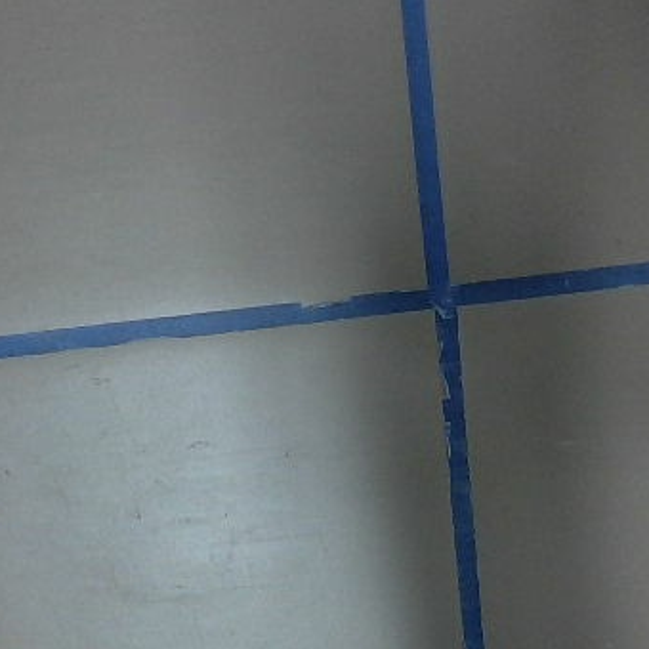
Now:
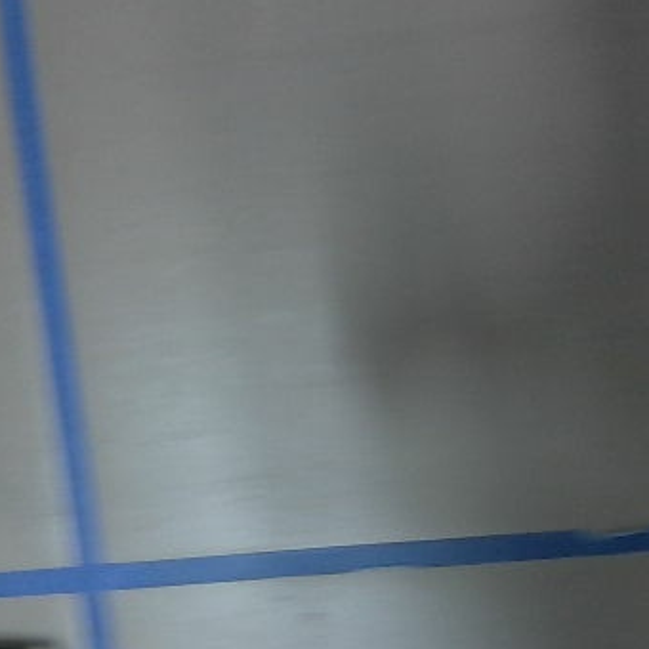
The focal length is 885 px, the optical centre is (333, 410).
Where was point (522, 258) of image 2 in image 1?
[240, 85]
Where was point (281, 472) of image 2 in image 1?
[64, 263]
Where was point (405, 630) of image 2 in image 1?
[170, 388]
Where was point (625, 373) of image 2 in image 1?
[323, 176]
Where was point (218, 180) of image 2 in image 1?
out of view
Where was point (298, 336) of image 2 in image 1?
[71, 151]
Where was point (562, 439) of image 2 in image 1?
[279, 230]
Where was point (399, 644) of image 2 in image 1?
[166, 399]
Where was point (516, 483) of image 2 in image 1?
[247, 266]
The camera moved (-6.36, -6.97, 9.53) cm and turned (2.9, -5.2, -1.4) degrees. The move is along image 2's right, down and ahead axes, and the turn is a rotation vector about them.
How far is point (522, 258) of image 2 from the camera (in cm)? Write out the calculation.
Match in image 1: (240, 85)
Lens distortion: small
Corrected for the turn = (240, 85) rotated by (-2.9, 5.2, 1.4) degrees = (329, 135)
Parallax in x = 329 - 522 = -193 px
Pixels from centre = 329 - 333 = -4 px
Depth = (focal length · move right - pixels from centre · move ahead) / parallax = (885 · (-6.36) - (-4) · 9.53) / (-193) = (-5628.6 - (-38.12)) / (-193) = -5590.48 / (-193) = 29.0 cm
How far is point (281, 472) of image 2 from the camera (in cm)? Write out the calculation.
Match in image 1: (64, 263)
Lens distortion: small
Corrected for the turn = (64, 263) rotated by (-2.9, 5.2, 1.4) degrees = (154, 306)
Parallax in y = 306 - 472 = -166 px
Pixels from centre = 306 - 410 = -104 px
Depth = (focal length · move down - pixels from centre · move ahead) / parallax = (885 · (-6.97) - (-104) · 9.53) / (-166) = (-6168.45 - (-991.12)) / (-166) = -5177.33 / (-166) = 31.2 cm
